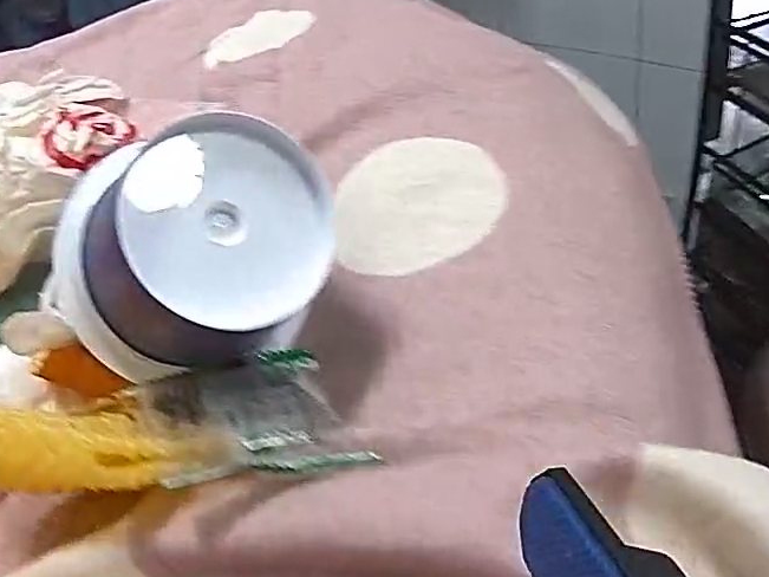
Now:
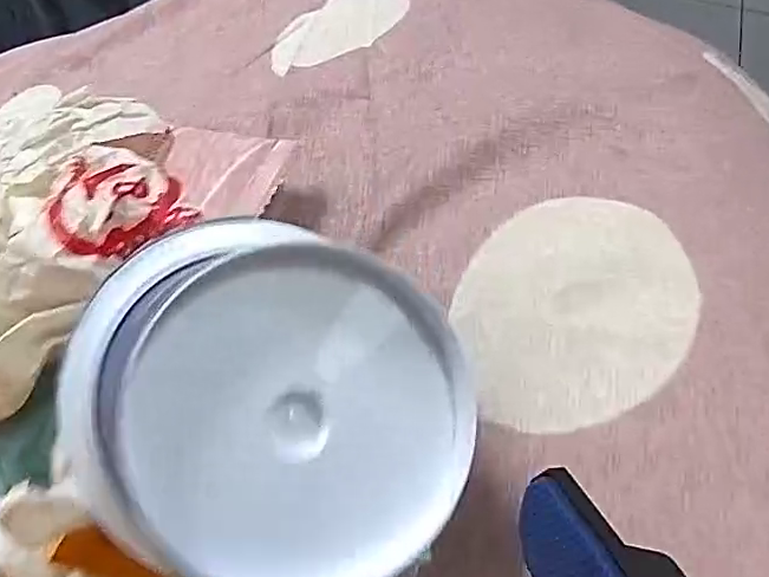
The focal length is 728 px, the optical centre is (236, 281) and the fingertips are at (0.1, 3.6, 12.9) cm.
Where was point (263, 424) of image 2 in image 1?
[202, 224]
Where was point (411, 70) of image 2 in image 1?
[310, 62]
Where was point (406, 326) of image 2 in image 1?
[293, 173]
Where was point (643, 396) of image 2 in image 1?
[461, 250]
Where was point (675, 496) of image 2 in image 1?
[482, 304]
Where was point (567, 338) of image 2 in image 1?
[410, 220]
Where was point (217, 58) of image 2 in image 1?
[161, 59]
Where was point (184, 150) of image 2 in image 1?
[138, 112]
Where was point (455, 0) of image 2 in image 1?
[348, 16]
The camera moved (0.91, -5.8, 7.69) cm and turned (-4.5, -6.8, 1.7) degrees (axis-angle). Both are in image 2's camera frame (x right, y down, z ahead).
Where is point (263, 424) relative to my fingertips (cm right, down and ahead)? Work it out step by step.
Same point in image 1: (202, 224)
Lens distortion: small
Without the rotation = (202, 224) rotated by (4.5, 6.8, -1.7) degrees = (286, 166)
Shift in y = 166 − 424 = -258 px
Pixels from centre = 166 − 281 = -115 px
Depth = (focal length × move down − pixels from centre × move ahead) / shift = (728 × (-5.8) − (-115) × 7.69) / (-258) = (-4222.4 − (-884.35)) / (-258) = -3338.05 / (-258) = 12.9 cm
Right of the camera = (x − centre x) × depth / focal length = (263 − 236) × 12.9 / 728 = 0.5 cm
Down from the camera = (y − centre y) × depth / focal length = (424 − 281) × 12.9 / 728 = 2.5 cm
From the fingertips = (right, down, depth) − fingertips = (0.5, 2.5, 12.9) − (0.1, 3.6, 12.9) = (0.4, -1.1, 0.0) cm
Between the fingers? maybe
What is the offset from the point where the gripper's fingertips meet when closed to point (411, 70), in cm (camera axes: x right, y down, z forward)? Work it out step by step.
Same point in image 1: (310, 62)
Lens distortion: small
Without the rotation = (310, 62) rotated by (4.5, 6.8, -1.7) degrees = (394, -11)
Shift in y = -11 − 70 = -81 px
Pixels from centre = -11 − 281 = -292 px
Depth = (focal length × move down − pixels from centre × move ahead) / shift = (728 × (-5.8) − (-292) × 7.69) / (-81) = (-4222.4 − (-2245.48)) / (-81) = -1976.92 / (-81) = 24.4 cm
Right of the camera ≈ 6.1 cm
Down from the camera ≈ -7.4 cm
From the fingertips = (right, down, depth) − fingertips = (6.1, -7.4, 24.4) − (0.1, 3.6, 12.9) = (6.0, -11.0, 11.5) cm
Between the fingers? no
